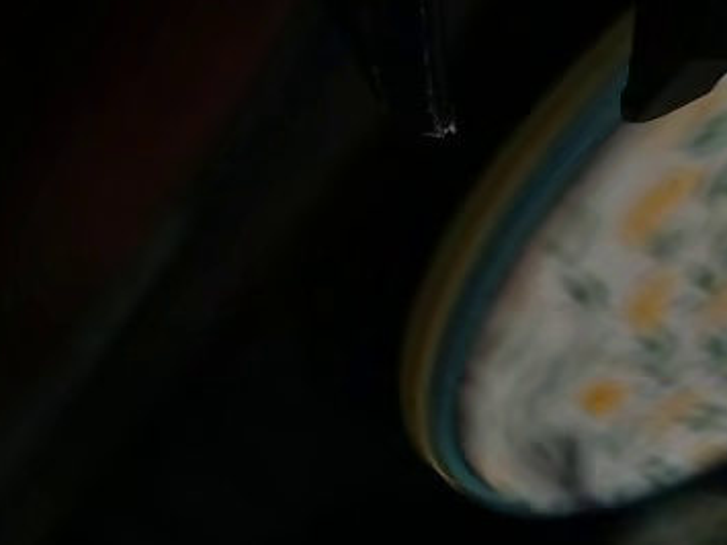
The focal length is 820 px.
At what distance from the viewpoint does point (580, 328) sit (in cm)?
19.0

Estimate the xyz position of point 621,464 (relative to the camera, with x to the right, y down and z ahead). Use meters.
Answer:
(0.080, 0.060, 0.249)

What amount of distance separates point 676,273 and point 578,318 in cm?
2.8

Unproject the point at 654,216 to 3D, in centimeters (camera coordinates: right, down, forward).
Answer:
(6.3, -1.2, 17.0)

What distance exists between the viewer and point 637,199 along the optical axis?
164 mm

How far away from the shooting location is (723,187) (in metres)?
0.173

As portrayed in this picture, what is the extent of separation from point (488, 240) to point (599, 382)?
0.243ft

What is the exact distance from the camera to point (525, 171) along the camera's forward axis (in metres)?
0.149

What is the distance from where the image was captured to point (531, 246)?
16.1cm

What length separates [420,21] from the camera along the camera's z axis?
81 mm

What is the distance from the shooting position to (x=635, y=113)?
0.098 metres

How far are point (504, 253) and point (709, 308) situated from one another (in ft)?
0.263

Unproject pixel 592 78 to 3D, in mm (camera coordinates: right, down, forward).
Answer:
(41, -35, 140)

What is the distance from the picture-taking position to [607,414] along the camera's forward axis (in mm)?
224

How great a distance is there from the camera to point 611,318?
0.193 meters
